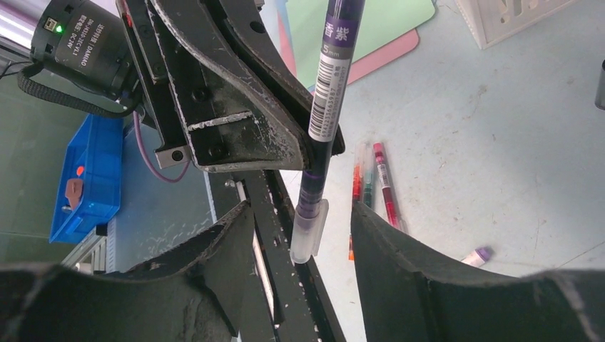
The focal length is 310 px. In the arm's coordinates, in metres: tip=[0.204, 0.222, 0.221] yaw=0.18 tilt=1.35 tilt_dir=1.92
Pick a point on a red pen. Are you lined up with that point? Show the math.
Red pen: at (383, 174)
Where the gripper would land if lowered straight down: (428, 255)
Offset right in the picture ≈ -0.035 m
Offset up in the picture ≈ 0.094 m
Picture right, in the arm's axes = (cos(yaw), sin(yaw)) = (cos(0.18), sin(0.18)) = (0.984, 0.179)
Picture up, in the arm's axes = (-sin(yaw), cos(yaw)) = (-0.179, 0.984)
Move = offset right · picture right + offset up · picture up = -0.035 · (0.984, 0.179) + 0.094 · (-0.179, 0.984) = (-0.051, 0.086) m
New position = tip + move = (0.204, 0.222) + (-0.051, 0.086) = (0.153, 0.308) m
Distance to move = √((-0.051)² + 0.086²) = 0.100 m
Lined up (within 0.02 m)? 0.100 ≥ 0.02, so no
